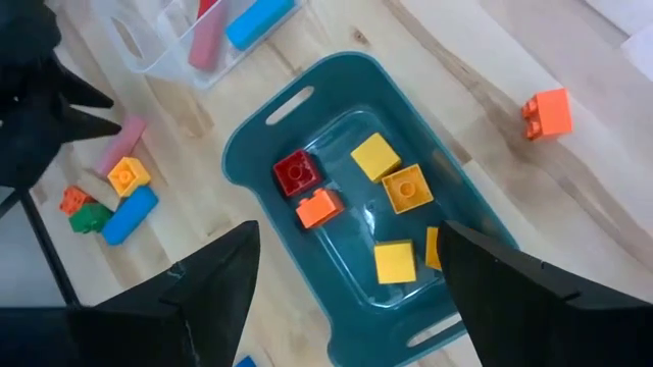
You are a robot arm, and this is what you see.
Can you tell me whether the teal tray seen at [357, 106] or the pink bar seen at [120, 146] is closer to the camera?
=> teal tray
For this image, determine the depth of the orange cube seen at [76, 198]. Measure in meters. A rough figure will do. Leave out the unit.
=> 0.39
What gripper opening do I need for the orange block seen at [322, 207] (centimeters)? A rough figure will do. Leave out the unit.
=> 2
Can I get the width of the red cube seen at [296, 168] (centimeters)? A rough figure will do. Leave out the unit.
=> 4
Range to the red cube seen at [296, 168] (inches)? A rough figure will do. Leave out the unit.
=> 12
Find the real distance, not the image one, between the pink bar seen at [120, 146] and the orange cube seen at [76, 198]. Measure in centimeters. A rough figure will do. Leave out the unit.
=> 8
